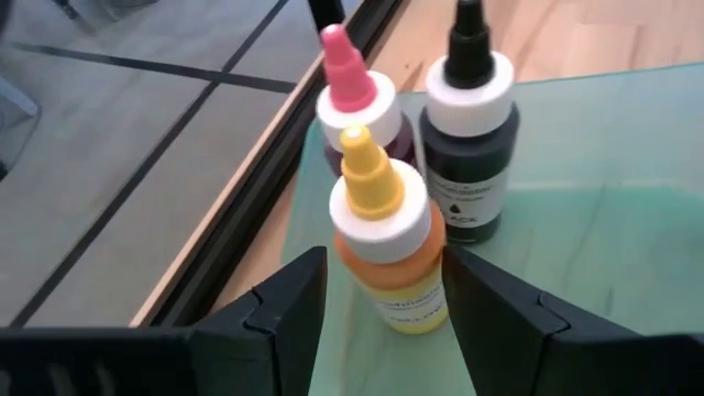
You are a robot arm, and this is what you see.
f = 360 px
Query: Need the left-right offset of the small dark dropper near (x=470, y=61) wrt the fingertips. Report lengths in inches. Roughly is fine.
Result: Right 1 inch.
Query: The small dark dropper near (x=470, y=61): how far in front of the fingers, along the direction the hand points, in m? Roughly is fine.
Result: 0.01 metres.
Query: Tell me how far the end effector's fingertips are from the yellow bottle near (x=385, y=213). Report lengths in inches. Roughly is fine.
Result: 1 inch.
